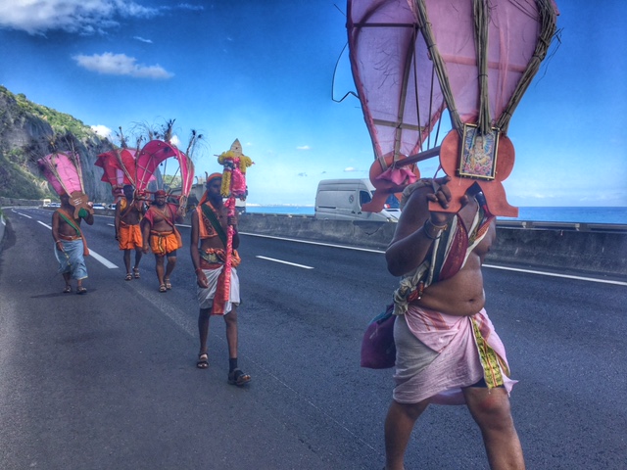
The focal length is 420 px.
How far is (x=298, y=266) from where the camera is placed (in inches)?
399

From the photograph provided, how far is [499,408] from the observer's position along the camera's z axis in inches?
75.4

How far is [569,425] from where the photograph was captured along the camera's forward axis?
308 centimetres

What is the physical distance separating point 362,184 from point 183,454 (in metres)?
14.8

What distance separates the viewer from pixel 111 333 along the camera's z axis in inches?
209

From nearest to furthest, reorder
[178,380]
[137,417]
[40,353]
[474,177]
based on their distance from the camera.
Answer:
[474,177]
[137,417]
[178,380]
[40,353]

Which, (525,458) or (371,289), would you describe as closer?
(525,458)

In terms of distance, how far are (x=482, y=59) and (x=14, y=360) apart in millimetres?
5162

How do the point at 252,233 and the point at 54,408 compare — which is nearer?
the point at 54,408

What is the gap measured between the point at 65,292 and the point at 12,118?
283 ft

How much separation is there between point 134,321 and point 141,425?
2938mm

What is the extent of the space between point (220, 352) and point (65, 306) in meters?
3.54

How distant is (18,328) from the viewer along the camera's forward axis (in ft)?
18.4

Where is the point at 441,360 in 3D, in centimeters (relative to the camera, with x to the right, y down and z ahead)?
(60, 59, 200)

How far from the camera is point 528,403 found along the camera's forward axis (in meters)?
3.41

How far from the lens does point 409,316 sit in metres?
2.08

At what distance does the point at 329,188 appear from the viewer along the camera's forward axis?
60.6ft

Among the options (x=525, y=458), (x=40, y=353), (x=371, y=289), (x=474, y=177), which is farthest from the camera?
(x=371, y=289)

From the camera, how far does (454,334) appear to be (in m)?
2.03

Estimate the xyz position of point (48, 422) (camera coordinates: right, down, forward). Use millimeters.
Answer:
(-1998, 1414, 3201)

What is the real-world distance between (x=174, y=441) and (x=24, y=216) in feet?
135

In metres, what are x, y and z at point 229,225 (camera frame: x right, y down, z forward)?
(-0.81, -0.09, 4.09)
